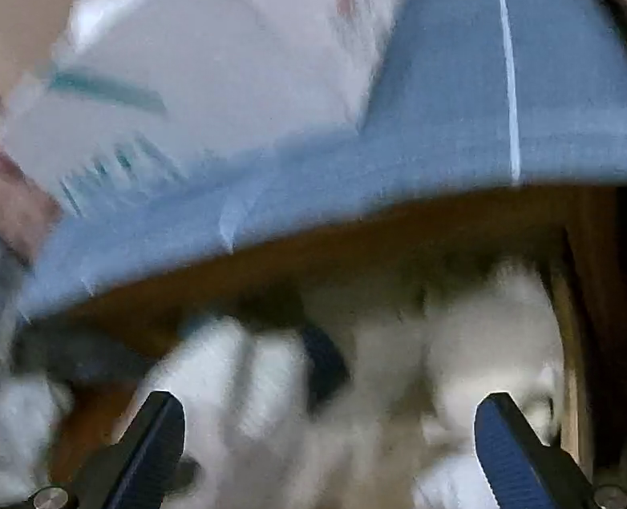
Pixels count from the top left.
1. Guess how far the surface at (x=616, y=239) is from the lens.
22.4 cm
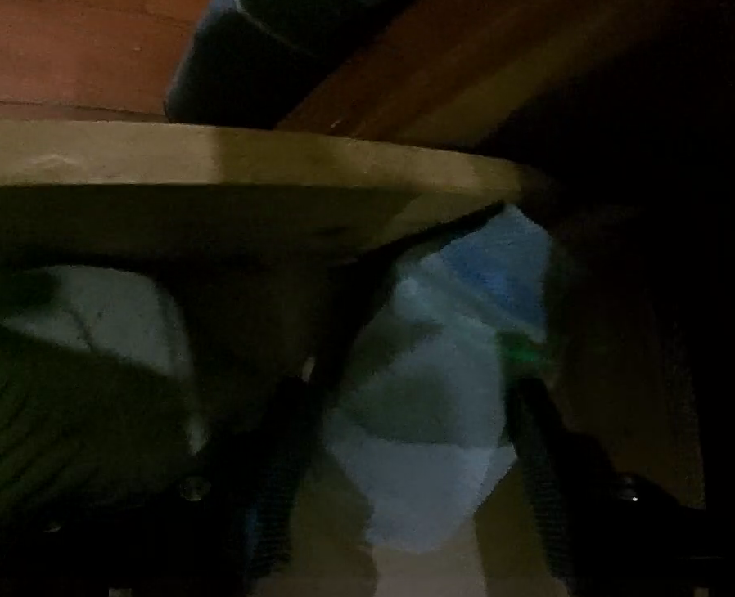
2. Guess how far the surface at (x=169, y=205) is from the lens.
9.3 cm
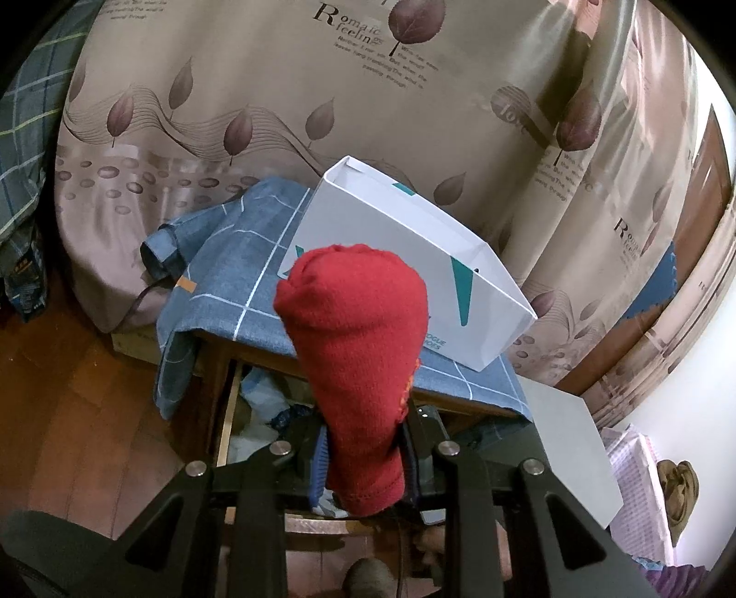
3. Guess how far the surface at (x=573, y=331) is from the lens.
61.9 cm
